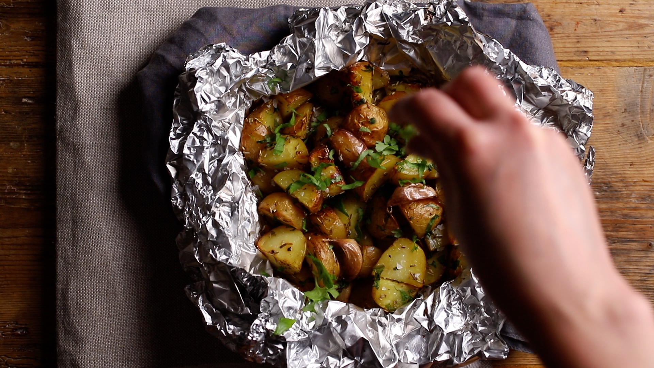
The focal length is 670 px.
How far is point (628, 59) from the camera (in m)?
0.484
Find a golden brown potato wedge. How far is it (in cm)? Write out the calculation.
Pixel: (285, 155)
Opposite edges: (258, 160), (308, 150)
Apparent size = sqrt((308 - 258)^2 + (160 - 150)^2) = 51 px
Real size ≈ 3.2 cm
Depth = focal length * real size / apparent size = 670 * 3.2 / 51 = 42.0 cm
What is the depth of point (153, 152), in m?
0.419
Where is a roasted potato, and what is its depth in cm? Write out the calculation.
Pixel: (327, 169)
Opposite edges: (316, 146), (338, 194)
Apparent size = sqrt((338 - 316)^2 + (194 - 146)^2) = 53 px
Real size ≈ 3.3 cm
Depth = focal length * real size / apparent size = 670 * 3.3 / 53 = 41.7 cm
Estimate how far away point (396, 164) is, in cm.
42.5
